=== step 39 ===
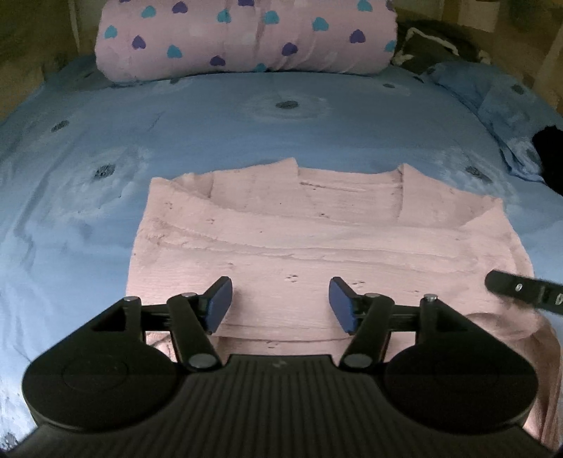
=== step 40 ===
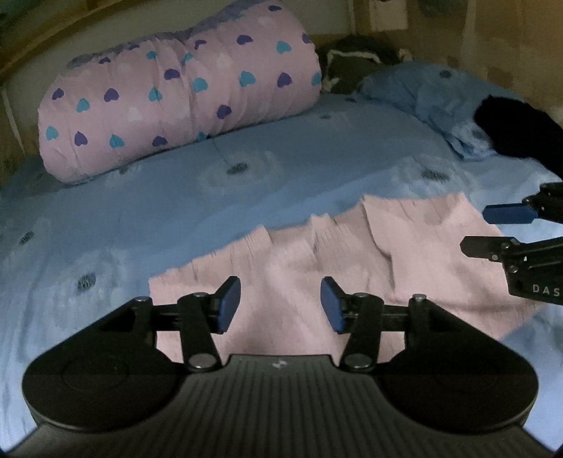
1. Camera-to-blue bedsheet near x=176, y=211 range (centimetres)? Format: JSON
{"value_cm": 43.2}
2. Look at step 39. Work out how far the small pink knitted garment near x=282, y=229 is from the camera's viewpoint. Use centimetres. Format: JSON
{"value_cm": 25.2}
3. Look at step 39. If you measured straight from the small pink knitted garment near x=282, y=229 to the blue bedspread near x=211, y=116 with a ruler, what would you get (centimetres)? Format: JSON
{"value_cm": 31.1}
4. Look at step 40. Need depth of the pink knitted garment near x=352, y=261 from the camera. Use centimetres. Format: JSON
{"value_cm": 28.9}
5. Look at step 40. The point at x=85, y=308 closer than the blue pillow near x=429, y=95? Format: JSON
{"value": true}
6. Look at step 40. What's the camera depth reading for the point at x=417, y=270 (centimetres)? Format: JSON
{"value_cm": 26.1}
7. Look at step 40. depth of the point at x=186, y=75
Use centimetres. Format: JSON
{"value_cm": 56.4}
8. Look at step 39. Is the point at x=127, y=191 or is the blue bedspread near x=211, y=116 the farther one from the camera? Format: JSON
{"value": "blue bedspread near x=211, y=116"}
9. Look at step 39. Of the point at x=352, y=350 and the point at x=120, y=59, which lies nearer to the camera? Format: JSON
{"value": "point at x=352, y=350"}
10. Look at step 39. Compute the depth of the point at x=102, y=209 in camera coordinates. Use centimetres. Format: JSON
{"value_cm": 27.7}
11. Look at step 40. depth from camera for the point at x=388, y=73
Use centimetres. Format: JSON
{"value_cm": 78.9}
